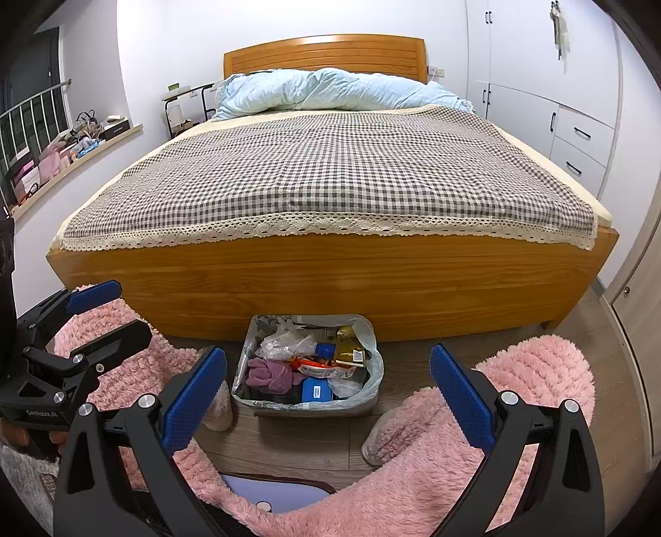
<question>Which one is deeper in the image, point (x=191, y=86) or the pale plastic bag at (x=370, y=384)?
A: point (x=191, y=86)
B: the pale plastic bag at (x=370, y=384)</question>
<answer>A</answer>
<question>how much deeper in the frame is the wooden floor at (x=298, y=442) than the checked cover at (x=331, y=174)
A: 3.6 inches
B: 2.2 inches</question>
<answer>A</answer>
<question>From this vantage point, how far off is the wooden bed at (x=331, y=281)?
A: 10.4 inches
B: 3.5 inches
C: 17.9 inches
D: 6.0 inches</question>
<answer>C</answer>
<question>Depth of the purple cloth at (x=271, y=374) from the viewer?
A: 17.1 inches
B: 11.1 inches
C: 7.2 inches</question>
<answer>A</answer>
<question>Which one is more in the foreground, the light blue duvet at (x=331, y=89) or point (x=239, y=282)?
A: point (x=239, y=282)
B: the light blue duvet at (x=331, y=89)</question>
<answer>A</answer>
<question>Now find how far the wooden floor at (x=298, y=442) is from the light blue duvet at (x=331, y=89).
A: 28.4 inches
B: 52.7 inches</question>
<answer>B</answer>
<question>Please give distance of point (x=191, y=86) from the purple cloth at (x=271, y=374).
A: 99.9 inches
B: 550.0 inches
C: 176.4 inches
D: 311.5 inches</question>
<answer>A</answer>
